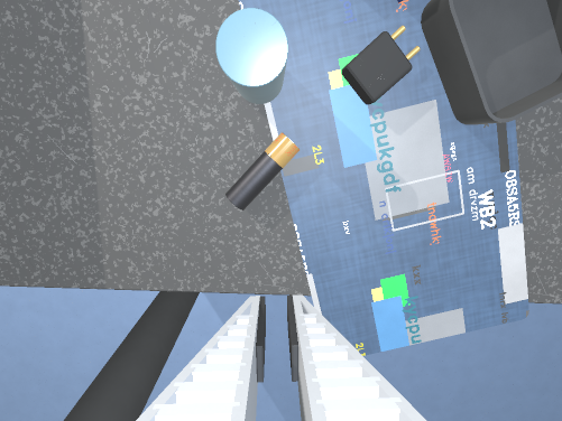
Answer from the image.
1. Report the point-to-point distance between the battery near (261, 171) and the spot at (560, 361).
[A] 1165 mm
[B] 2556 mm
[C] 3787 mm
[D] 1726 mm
D
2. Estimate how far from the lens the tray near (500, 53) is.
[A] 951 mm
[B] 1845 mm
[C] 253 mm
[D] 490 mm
C
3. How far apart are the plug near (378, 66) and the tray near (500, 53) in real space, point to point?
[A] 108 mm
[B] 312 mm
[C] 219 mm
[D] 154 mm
A
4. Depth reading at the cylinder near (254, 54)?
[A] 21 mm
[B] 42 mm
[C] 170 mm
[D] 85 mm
C
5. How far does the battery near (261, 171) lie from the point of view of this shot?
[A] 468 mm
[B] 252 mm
B
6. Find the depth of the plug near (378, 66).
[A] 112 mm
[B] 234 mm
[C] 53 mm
B
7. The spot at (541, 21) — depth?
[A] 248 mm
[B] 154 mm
A
